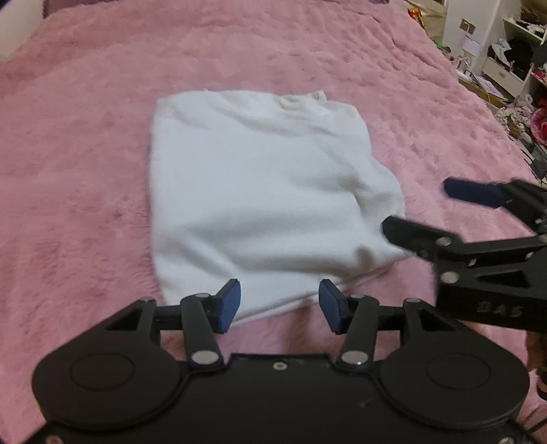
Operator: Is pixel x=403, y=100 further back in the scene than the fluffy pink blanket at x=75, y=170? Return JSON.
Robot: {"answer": true}
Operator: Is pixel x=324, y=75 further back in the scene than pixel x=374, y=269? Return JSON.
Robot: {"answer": true}
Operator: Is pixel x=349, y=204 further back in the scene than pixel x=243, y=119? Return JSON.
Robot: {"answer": false}
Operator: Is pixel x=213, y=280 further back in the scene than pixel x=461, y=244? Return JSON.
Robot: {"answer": true}
